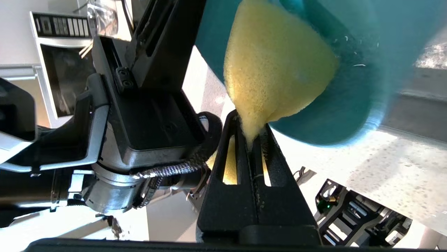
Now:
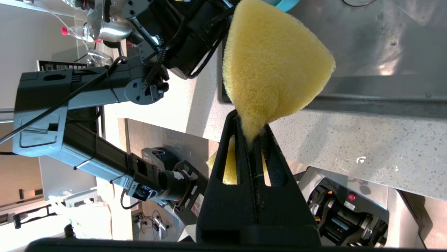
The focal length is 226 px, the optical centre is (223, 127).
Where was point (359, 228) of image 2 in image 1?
[378, 215]
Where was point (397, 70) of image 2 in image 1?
out of view
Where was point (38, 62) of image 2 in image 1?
[32, 15]
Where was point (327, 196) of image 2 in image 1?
hidden
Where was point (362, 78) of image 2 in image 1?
[445, 72]
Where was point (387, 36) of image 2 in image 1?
out of view
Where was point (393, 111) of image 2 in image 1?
out of view
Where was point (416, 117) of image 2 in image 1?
out of view
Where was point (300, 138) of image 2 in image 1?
[356, 160]
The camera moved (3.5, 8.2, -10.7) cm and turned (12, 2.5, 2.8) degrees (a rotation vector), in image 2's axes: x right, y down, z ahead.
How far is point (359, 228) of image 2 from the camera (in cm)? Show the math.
Same point in image 1: (378, 215)
Lens distortion: small
Without the rotation = (378, 215) rotated by (-12, -2.5, -2.8) degrees = (385, 263)
Disparity in y = 263 − 228 = 35 px
Pixels from centre = 263 − 127 = 136 px
Depth = (focal length × move down − pixels from centre × move ahead) ÷ disparity = (226 × 8.2 − 136 × (-10.7)) ÷ 35 = (1853.2 − (-1455.2)) ÷ 35 = 3308.4 ÷ 35 = 94.5 cm
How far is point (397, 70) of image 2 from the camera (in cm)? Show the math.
Same point in image 1: out of view, so can't triangulate
Depth ≈ 45.3 cm
